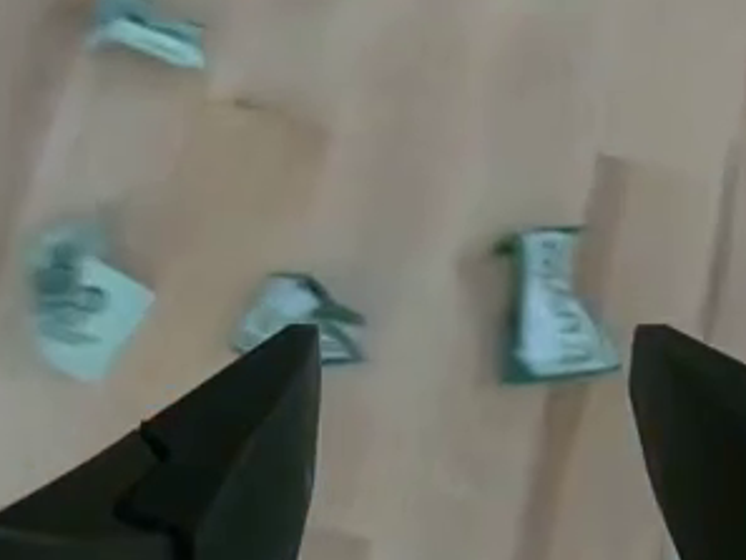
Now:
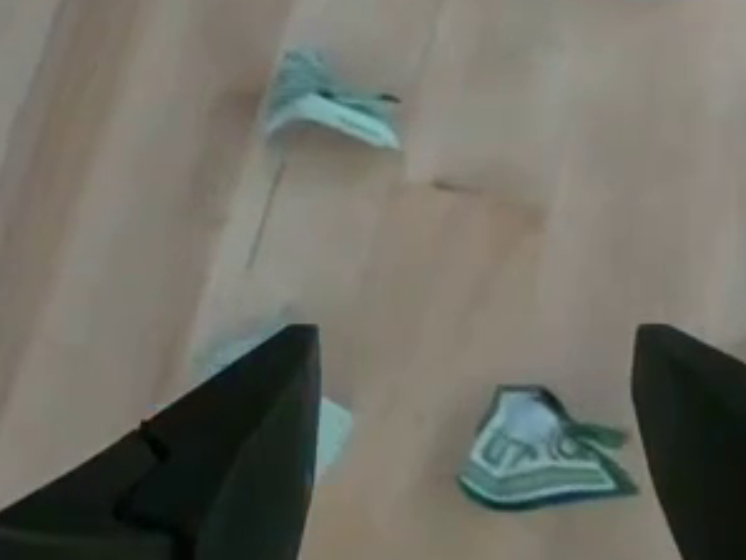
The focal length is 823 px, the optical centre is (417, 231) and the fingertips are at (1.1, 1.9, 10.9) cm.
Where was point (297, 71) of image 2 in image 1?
out of view
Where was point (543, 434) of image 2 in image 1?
[307, 313]
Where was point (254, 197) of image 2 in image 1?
[77, 103]
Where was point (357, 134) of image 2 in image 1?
[164, 56]
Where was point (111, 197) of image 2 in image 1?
out of view
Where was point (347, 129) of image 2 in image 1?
[155, 51]
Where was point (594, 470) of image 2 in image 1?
[331, 342]
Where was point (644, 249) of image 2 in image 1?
[407, 168]
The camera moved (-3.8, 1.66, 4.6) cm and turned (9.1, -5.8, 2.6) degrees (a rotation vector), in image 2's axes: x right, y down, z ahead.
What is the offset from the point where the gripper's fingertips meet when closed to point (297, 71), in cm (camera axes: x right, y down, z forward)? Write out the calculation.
In image 1: out of view, so can't triangulate
Depth by eye ~ 22.7 cm
Right of the camera = (x - centre x) * depth / focal length = (297 - 417) * 22.7 / 823 = -3.3 cm
Down from the camera = (y - centre y) * depth / focal length = (71 - 231) * 22.7 / 823 = -4.4 cm
From the fingertips = (right, down, depth) - fingertips = (-3.3, -4.4, 22.7) - (1.1, 1.9, 10.9) = (-4.4, -6.3, 11.8) cm
Would the fingertips close on that exact spot? no
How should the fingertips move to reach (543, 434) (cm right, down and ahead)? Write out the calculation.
In image 1: (307, 313)
Lens distortion: small
Corrected for the turn = (307, 313) rotated by (-9.1, 5.8, -2.6) degrees = (396, 450)
Shift in x = 396 - 543 = -147 px
Pixels from centre = 396 - 417 = -21 px
Depth = (focal length * move right - pixels from centre * move ahead) / shift = (823 * (-3.8) - (-21) * 4.6) / (-147) = (-3127.4 - (-96.6)) / (-147) = -3030.8 / (-147) = 20.6 cm
Right of the camera = (x - centre x) * depth / focal length = (543 - 417) * 20.6 / 823 = 3.2 cm
Down from the camera = (y - centre y) * depth / focal length = (434 - 231) * 20.6 / 823 = 5.1 cm
From the fingertips = (right, down, depth) - fingertips = (3.2, 5.1, 20.6) - (1.1, 1.9, 10.9) = (2.1, 3.2, 9.7) cm
Would the fingertips close on that exact spot? no
